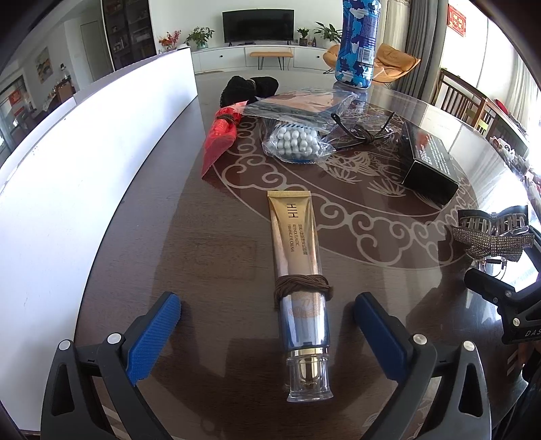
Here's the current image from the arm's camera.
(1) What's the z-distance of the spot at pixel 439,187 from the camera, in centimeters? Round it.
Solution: About 14 cm.
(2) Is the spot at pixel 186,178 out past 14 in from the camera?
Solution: No.
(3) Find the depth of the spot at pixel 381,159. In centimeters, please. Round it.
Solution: About 18 cm.
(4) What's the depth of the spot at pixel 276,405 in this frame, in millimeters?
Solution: About 79 mm.
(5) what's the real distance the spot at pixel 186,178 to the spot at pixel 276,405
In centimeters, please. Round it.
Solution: About 18 cm.
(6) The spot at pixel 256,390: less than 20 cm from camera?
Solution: Yes.
